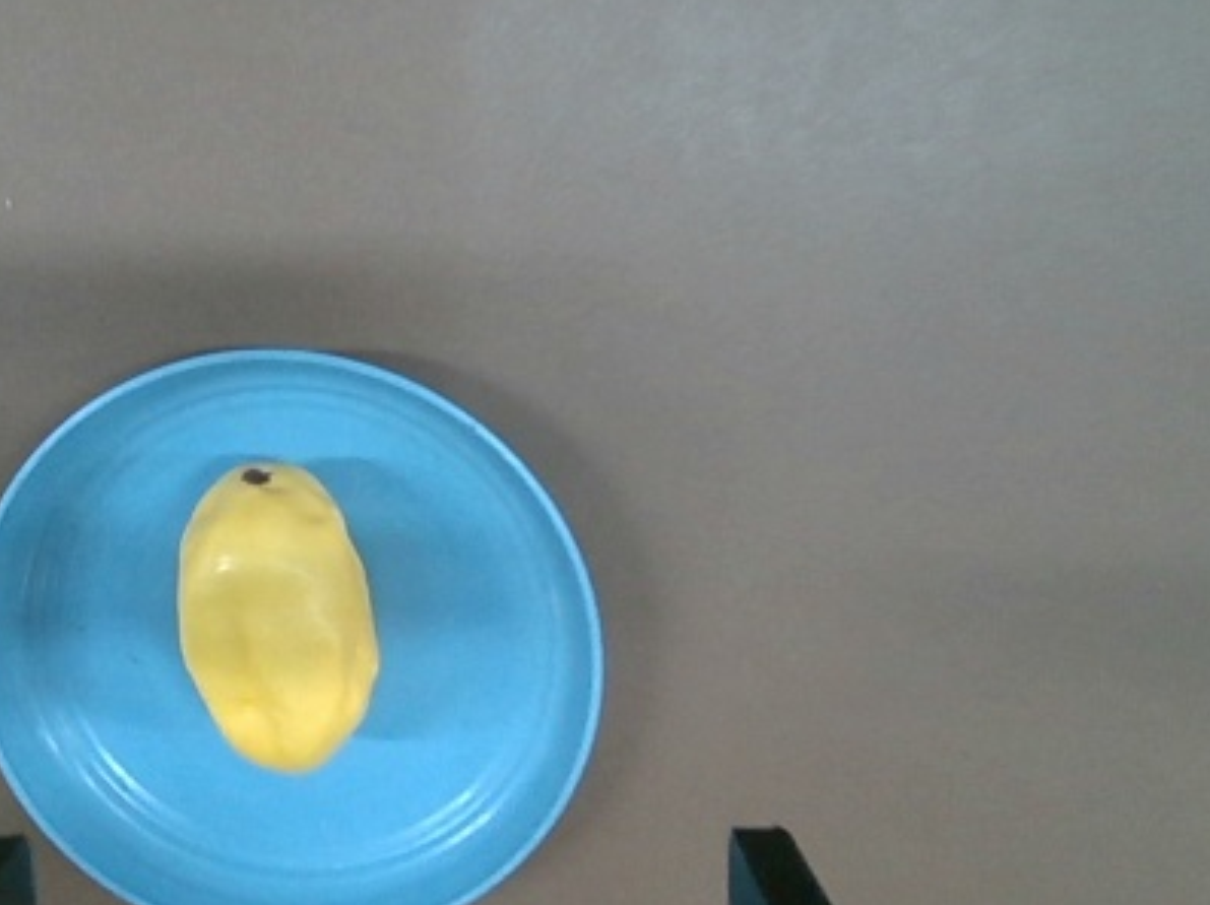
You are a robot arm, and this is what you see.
Cutting the print down the middle and keeping only the left piece, would you still have most of the potato? Answer in JSON. Answer: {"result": "yes"}
Would swinging the camera left bring the potato closer to the middle of the image? Answer in JSON. Answer: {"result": "yes"}
